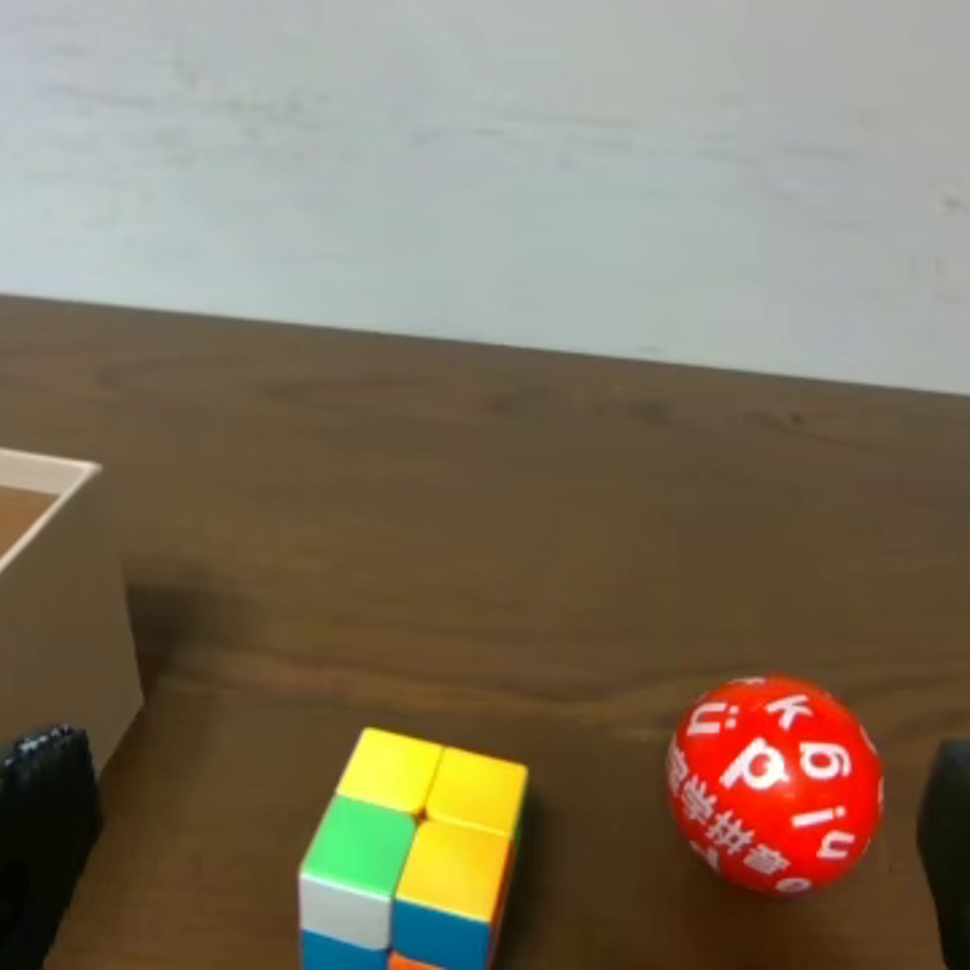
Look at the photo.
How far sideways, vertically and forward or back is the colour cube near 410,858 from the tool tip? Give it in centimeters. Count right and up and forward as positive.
[-2.1, -10.4, 8.6]

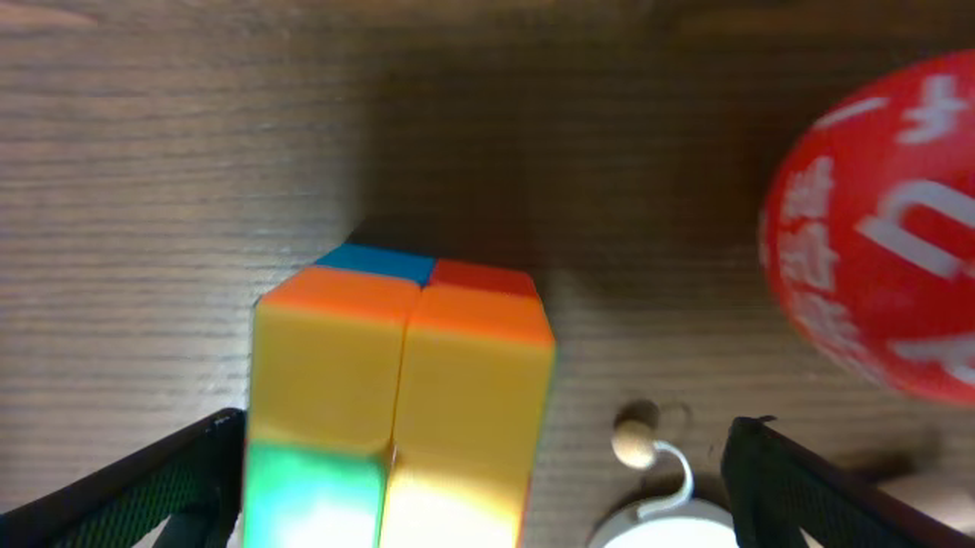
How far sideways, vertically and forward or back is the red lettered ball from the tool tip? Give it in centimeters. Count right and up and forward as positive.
[6.1, 4.7, 0.2]

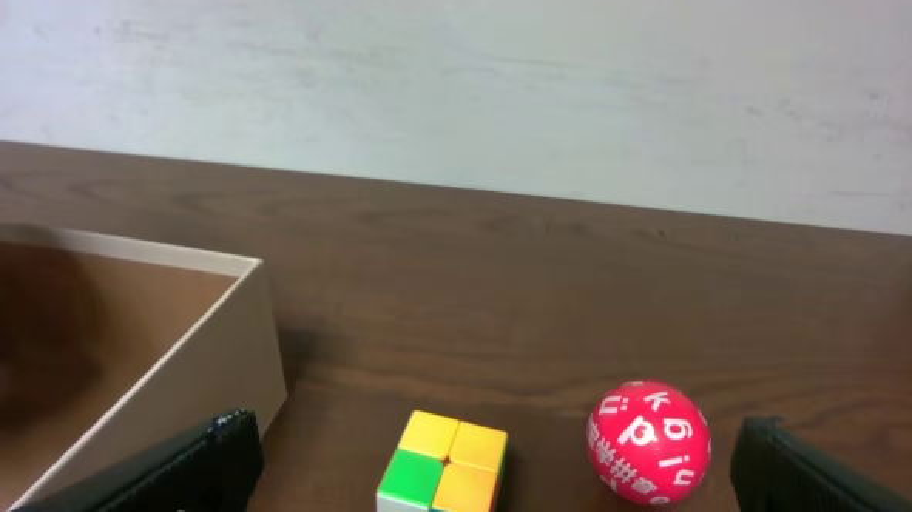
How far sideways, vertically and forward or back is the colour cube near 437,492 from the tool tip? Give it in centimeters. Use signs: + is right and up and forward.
[-2.2, -10.4, 8.2]

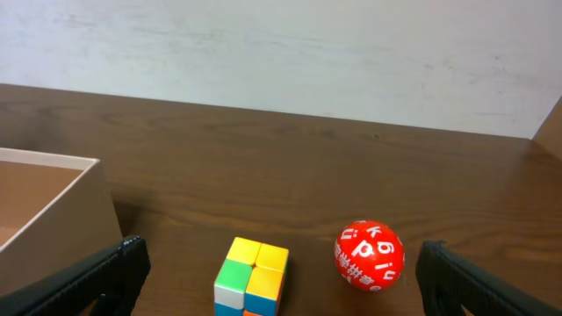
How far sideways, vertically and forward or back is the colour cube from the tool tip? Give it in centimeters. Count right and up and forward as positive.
[-2.3, -10.4, 8.3]

